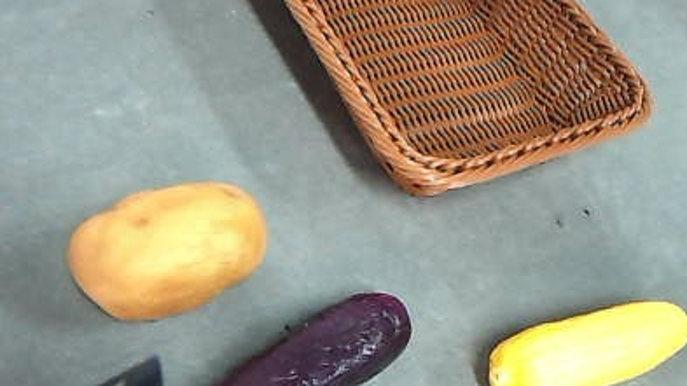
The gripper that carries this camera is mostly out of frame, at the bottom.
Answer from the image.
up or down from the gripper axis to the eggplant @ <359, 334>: down
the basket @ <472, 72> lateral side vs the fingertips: right
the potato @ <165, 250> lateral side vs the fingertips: left
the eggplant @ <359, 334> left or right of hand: left
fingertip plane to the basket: 45 centimetres
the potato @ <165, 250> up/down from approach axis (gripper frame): 7 centimetres down
